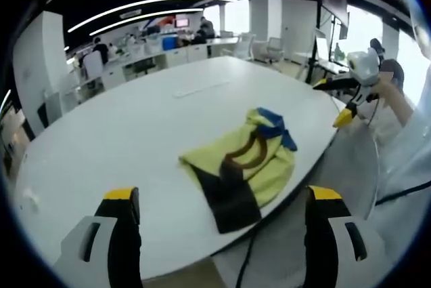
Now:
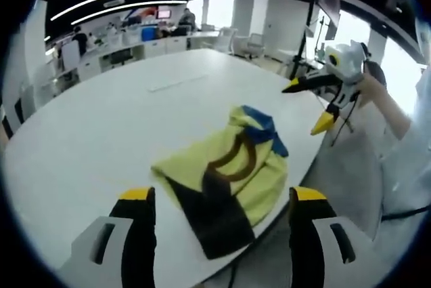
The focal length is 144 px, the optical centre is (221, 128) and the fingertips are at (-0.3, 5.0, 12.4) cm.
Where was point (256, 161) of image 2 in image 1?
[266, 153]
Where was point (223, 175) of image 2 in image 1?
[238, 164]
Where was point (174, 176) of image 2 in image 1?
[198, 164]
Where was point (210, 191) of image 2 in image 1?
[226, 177]
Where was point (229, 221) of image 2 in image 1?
[240, 202]
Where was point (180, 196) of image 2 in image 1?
[201, 180]
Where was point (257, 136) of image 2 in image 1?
[268, 132]
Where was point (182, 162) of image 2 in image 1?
[204, 153]
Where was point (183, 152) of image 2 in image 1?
[205, 146]
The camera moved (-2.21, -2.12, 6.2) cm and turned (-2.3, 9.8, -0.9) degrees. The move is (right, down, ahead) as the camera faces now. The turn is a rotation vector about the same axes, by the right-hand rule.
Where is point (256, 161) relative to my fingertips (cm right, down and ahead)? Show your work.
Match in image 1: (266, 153)
Lens distortion: too large to triangulate
Estimated depth ≈ 30.3 cm
Right of the camera ≈ 7.6 cm
Down from the camera ≈ 7.2 cm
Offset = (right, down, depth) − fingertips = (7.6, 7.2, 30.3) − (-0.3, 5.0, 12.4) = (7.9, 2.2, 17.9) cm
Between the fingers? no
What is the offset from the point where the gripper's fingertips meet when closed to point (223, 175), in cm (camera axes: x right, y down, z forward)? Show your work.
Match in image 1: (238, 164)
Lens distortion: too large to triangulate
Estimated depth ≈ 26.7 cm
Right of the camera ≈ 0.5 cm
Down from the camera ≈ 9.0 cm
Offset = (right, down, depth) − fingertips = (0.5, 9.0, 26.7) − (-0.3, 5.0, 12.4) = (0.8, 4.0, 14.3) cm
Between the fingers? no
